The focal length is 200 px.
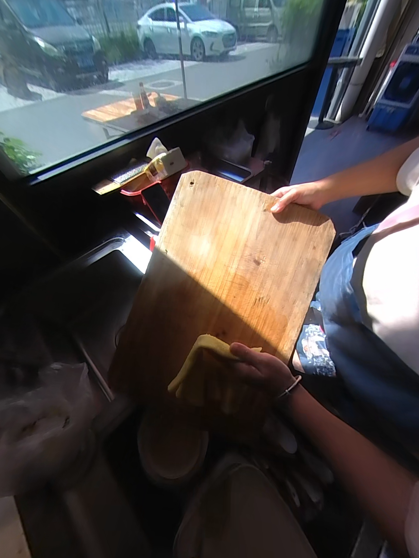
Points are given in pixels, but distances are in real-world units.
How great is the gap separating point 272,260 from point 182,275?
0.601 ft

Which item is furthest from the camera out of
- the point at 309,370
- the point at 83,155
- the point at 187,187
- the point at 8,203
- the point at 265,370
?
the point at 83,155

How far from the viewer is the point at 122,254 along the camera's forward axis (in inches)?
26.64

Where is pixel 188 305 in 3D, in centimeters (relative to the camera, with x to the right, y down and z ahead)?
(-4.3, 5.4, 40.7)

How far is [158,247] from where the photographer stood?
0.412 meters

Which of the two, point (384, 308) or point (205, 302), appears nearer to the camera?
point (384, 308)

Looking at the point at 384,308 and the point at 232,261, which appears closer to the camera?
the point at 384,308

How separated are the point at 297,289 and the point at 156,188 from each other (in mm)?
552

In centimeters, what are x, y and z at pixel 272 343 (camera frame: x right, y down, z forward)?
(12.5, 12.8, 39.9)

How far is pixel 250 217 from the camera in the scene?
1.332ft

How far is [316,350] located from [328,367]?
33 millimetres

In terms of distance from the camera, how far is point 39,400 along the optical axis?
36.1cm

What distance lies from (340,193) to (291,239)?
120 millimetres

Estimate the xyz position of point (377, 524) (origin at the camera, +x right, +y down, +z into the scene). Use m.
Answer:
(0.373, 0.547, 0.447)

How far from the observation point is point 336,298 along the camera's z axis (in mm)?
220

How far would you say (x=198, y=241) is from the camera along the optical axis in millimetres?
409

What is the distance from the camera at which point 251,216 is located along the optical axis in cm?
40.7

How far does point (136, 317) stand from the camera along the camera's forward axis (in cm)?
41.5

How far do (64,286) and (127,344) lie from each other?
1.436 ft

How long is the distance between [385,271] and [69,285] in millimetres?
814

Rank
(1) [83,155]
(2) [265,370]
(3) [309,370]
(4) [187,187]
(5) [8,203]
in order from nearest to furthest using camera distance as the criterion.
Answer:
(2) [265,370], (3) [309,370], (4) [187,187], (5) [8,203], (1) [83,155]

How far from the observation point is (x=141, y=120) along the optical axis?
1.627 metres
